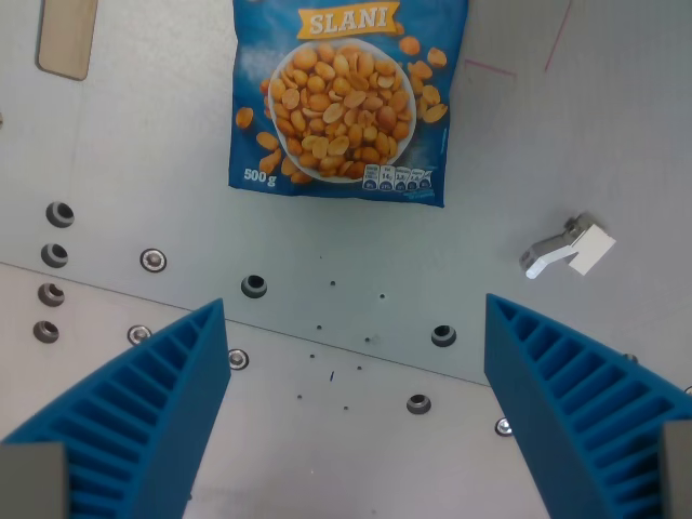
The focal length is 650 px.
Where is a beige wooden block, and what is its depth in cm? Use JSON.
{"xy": [66, 38], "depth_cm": 39.8}
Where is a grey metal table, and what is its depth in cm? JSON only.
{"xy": [356, 358], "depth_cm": 48.5}
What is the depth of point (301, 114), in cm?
39.1
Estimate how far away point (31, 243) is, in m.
0.45
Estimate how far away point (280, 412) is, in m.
0.51
